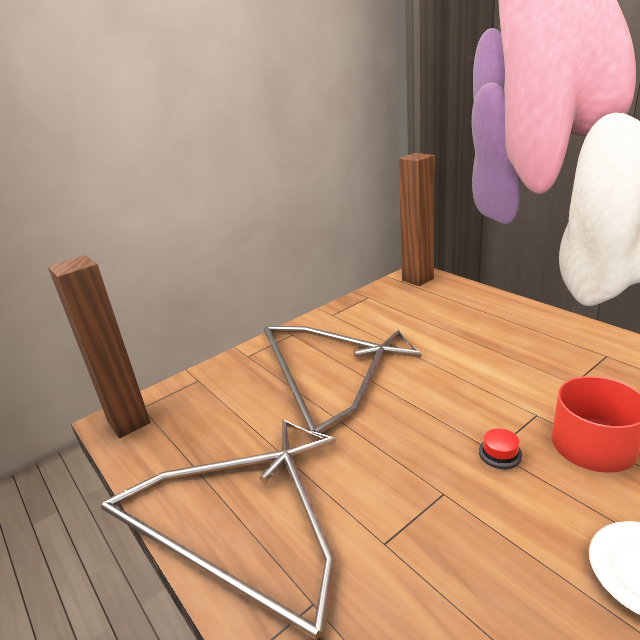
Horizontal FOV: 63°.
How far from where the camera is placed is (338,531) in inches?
23.08

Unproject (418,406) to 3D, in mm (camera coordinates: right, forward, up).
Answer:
(145, 762, -128)

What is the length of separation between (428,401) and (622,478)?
26.1 cm

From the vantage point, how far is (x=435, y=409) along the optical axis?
0.75m

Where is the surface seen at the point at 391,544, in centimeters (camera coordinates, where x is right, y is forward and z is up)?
(7.8, 56.5, -24.5)

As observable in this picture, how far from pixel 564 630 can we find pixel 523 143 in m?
1.08

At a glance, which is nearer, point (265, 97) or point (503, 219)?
point (503, 219)

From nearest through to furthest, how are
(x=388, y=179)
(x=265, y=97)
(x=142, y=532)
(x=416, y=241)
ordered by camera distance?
1. (x=142, y=532)
2. (x=416, y=241)
3. (x=265, y=97)
4. (x=388, y=179)

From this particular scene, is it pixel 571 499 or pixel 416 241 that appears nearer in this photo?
pixel 571 499

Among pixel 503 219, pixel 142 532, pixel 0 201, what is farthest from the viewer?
pixel 0 201

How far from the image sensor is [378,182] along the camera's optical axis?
2.52 meters

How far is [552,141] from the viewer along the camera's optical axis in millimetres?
1187

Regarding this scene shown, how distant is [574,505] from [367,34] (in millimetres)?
2149

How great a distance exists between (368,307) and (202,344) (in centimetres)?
128.2

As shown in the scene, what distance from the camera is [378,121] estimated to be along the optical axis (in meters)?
2.39

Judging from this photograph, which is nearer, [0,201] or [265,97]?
[0,201]

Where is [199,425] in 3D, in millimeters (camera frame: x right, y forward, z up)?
(-181, 775, -158)

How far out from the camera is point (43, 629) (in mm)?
1329

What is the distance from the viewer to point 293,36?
1981 millimetres

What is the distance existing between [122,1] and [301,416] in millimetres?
1502

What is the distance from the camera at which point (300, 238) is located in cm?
232.2

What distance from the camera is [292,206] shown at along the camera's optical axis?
2237 millimetres

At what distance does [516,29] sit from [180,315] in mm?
1489
